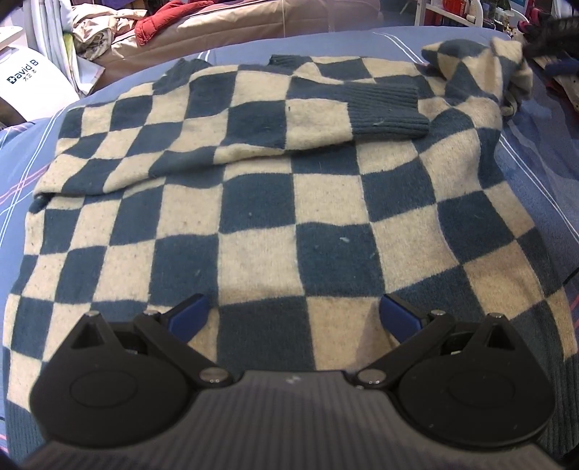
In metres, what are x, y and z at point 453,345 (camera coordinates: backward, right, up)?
(-0.078, 0.059, -0.041)

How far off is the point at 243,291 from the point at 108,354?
89mm

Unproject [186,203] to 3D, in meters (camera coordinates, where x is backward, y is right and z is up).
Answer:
(-0.179, -0.073, 0.020)

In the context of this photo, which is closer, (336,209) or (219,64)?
(336,209)

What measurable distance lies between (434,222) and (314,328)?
0.097 meters

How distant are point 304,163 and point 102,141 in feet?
0.717

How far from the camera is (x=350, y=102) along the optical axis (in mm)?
196

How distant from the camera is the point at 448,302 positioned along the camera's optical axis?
0.128 metres

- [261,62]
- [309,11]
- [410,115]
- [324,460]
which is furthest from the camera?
[309,11]

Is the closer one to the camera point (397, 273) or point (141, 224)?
point (397, 273)

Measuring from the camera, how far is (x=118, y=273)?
0.507 ft

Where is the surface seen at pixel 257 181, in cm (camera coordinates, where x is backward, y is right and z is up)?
(-18.2, -2.2, 3.5)

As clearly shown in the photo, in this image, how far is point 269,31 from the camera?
2.665 feet

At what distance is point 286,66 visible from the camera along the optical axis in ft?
0.859

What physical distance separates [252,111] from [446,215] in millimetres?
162

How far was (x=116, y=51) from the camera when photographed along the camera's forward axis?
0.701 meters

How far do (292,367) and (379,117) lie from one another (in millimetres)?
180

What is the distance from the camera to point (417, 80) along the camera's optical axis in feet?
0.740

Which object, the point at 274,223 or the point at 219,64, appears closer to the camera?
the point at 274,223

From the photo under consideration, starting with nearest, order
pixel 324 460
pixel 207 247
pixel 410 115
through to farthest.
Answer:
1. pixel 324 460
2. pixel 207 247
3. pixel 410 115

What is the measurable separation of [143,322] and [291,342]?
2.87 inches

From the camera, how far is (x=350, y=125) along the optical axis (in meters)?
0.185

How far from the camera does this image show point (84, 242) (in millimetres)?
167
